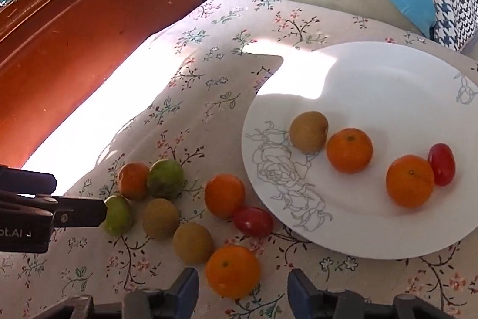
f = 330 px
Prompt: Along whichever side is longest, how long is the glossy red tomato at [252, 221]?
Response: Around 2.8 cm, longest side.

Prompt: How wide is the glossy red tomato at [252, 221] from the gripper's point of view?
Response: I'd put it at 1.9 cm.

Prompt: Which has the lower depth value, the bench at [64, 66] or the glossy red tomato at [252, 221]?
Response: It's the glossy red tomato.

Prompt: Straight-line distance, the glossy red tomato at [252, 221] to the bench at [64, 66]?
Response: Around 31.6 cm, point to point.

